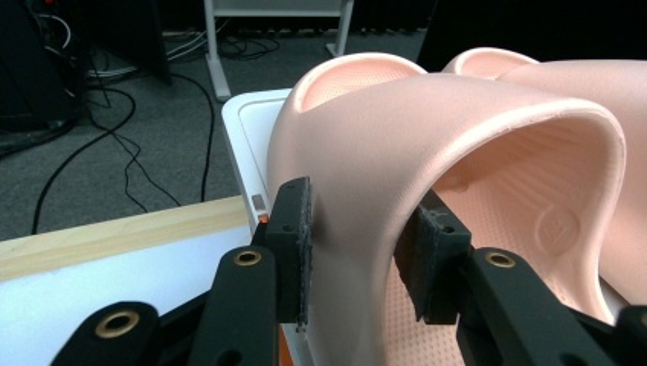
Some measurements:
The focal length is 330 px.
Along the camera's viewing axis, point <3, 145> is 120 cm out.
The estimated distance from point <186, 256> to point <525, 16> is 136 cm.
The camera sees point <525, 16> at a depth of 116 cm.
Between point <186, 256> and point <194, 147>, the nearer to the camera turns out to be point <186, 256>.
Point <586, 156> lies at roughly 9 cm from the camera.
